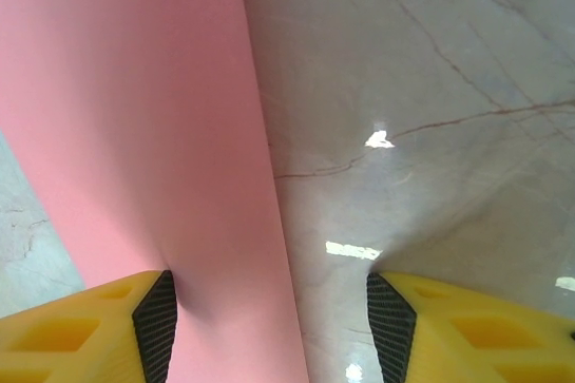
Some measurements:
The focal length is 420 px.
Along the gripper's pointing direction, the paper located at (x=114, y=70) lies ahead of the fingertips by 0.6 in.
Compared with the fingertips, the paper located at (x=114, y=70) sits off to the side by 1.3 in left.
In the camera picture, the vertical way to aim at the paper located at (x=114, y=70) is up.
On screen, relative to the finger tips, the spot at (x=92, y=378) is lower.
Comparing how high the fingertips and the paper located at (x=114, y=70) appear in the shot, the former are lower.
